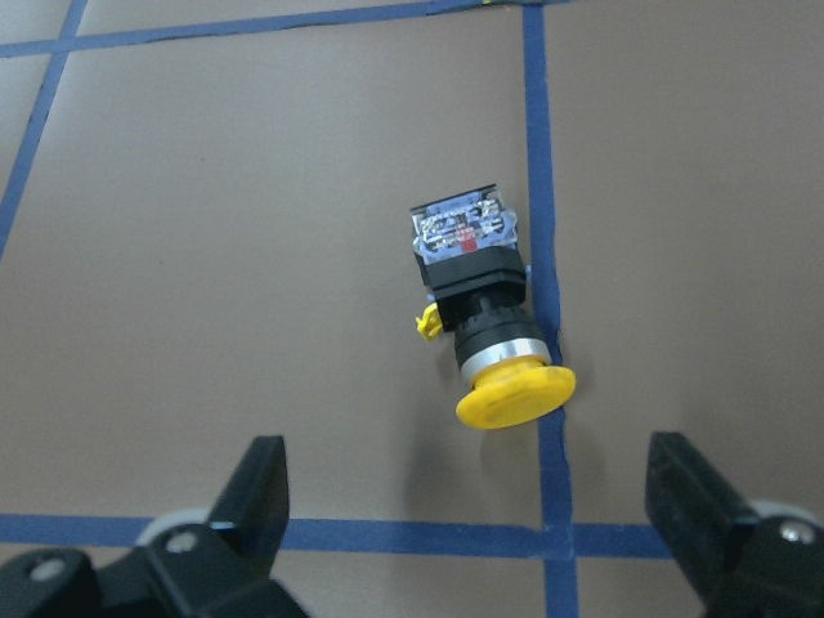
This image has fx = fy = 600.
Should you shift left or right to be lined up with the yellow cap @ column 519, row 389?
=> Right, I think.
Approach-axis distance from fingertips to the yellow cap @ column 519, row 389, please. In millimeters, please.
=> That'd be 19 mm.
